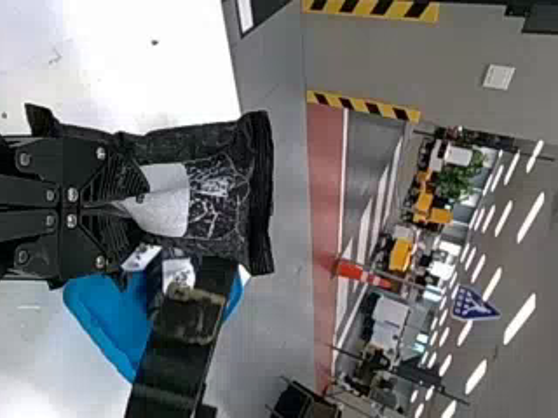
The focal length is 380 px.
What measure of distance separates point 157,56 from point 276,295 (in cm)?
322.1

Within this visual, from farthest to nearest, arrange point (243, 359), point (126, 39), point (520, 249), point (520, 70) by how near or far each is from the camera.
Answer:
point (520, 249) > point (243, 359) > point (520, 70) > point (126, 39)

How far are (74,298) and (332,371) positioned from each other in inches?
300.20

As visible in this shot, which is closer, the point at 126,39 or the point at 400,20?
the point at 126,39

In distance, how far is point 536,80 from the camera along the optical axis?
200.3cm

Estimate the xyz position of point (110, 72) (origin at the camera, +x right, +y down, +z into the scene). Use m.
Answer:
(-0.182, -0.148, 0.399)

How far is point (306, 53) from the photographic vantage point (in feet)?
8.232

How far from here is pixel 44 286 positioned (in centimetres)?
40.0

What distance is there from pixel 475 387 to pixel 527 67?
213.16 inches

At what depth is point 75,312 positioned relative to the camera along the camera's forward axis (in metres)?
0.357

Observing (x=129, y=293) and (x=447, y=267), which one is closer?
(x=129, y=293)

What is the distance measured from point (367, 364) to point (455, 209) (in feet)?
14.912

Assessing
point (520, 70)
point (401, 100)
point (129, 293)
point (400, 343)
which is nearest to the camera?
point (129, 293)

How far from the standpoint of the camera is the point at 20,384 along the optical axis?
0.402 meters

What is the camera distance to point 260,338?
3450 mm

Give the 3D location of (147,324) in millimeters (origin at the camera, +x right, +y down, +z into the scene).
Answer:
(-176, 155, 495)

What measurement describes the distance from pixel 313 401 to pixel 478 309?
2176 millimetres

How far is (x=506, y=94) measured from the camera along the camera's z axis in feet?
6.923

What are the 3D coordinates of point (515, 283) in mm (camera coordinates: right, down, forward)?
(3523, 1110, 5731)

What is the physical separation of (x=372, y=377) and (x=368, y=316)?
3.866 ft

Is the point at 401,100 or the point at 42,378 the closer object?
the point at 42,378

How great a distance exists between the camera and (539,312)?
479.8cm

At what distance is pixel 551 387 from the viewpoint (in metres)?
4.032
